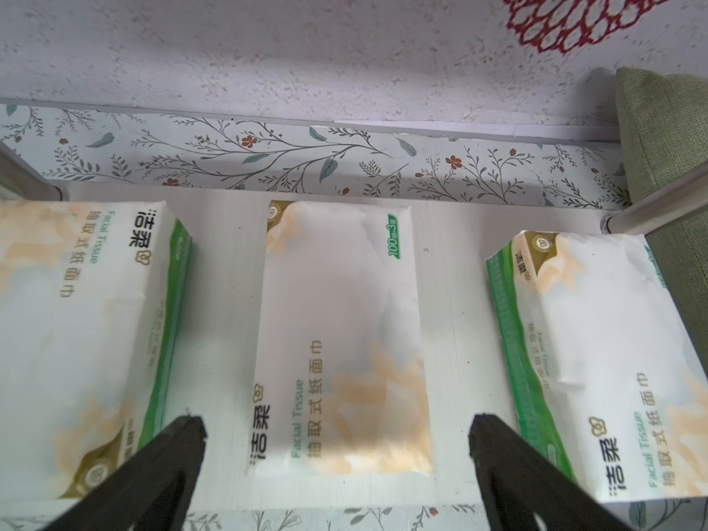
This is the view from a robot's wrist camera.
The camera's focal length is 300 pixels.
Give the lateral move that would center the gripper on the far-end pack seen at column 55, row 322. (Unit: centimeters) 13 to the left
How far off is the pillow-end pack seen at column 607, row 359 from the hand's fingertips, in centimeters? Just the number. 14
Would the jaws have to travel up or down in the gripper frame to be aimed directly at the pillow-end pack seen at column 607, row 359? down
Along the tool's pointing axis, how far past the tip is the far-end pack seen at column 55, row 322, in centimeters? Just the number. 5
